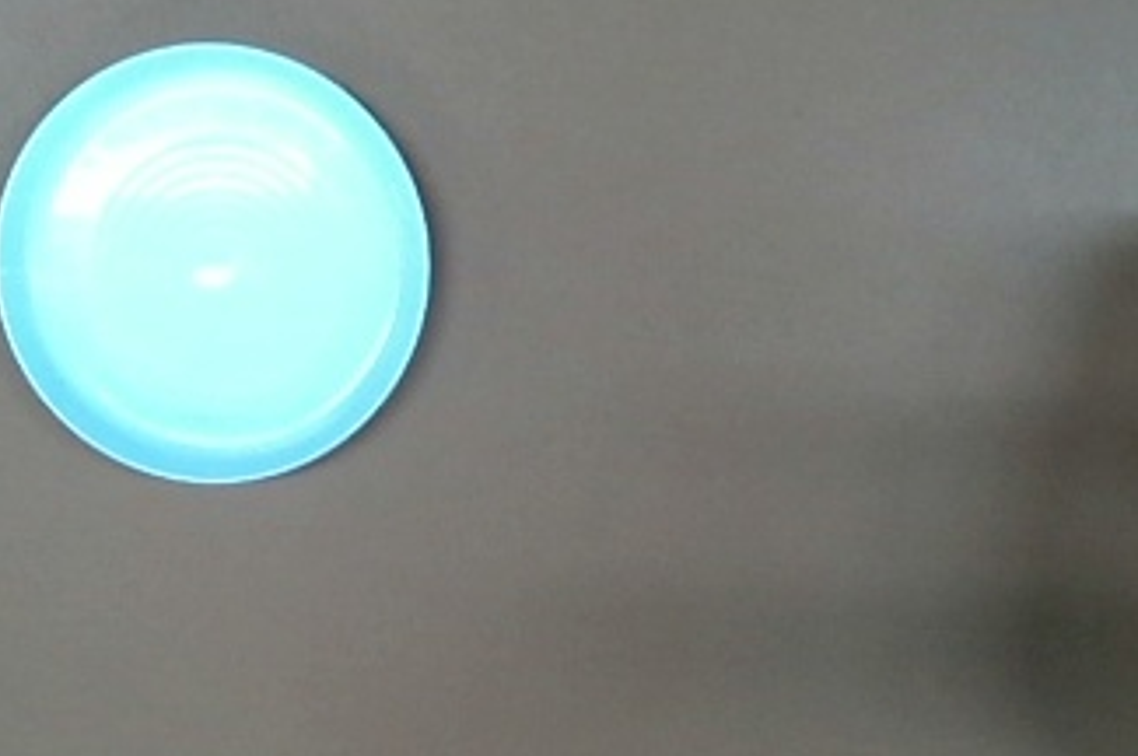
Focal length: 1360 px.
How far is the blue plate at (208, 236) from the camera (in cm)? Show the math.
Real span ~ 18.4 cm
Opposite edges: (211, 47), (211, 481)
Span in the image = 481 - 47 = 434 px
Distance from the camera = focal length * real span / span in the image = 1360 * 18.4 / 434 = 57.7 cm
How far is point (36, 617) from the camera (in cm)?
61.2
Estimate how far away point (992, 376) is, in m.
0.59
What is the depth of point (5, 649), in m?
0.61
